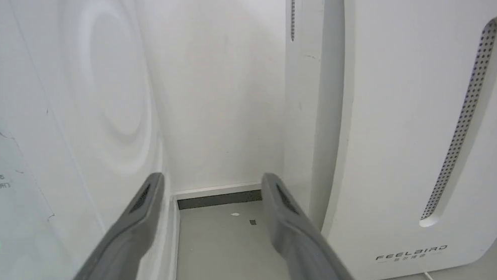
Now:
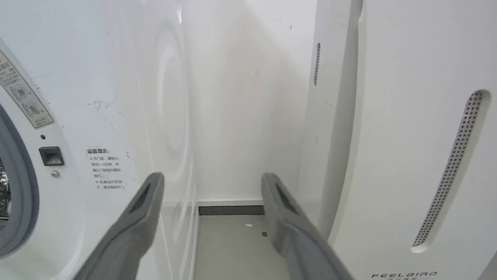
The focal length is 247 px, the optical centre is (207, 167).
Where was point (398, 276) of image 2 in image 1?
[405, 254]
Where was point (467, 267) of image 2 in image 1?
[479, 237]
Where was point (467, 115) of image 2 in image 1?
[480, 53]
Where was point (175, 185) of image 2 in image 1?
[133, 176]
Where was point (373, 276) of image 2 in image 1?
[377, 258]
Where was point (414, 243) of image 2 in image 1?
[422, 215]
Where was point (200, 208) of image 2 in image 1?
[179, 202]
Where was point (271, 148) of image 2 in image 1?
[250, 126]
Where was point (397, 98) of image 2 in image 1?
[398, 35]
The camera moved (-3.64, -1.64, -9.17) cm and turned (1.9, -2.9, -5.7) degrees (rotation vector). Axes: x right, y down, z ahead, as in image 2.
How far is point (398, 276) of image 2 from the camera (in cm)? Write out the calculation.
Same point in image 1: (405, 254)
Lens distortion: too large to triangulate
Estimated depth ≈ 53.5 cm
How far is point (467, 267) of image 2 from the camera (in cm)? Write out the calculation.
Same point in image 1: (479, 237)
Lens distortion: too large to triangulate
Estimated depth ≈ 51.9 cm
